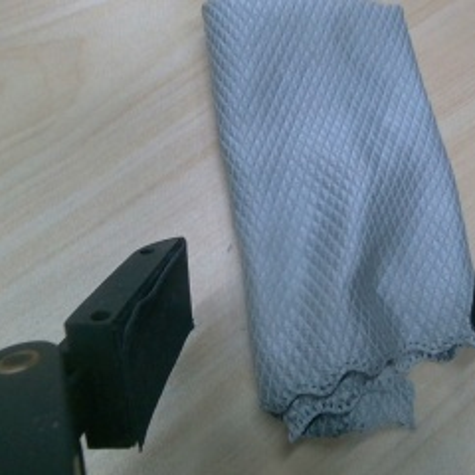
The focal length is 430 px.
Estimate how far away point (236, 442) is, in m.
0.118
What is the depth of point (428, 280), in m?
0.128
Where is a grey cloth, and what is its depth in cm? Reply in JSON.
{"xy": [359, 274], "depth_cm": 12.1}
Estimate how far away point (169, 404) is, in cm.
11.9
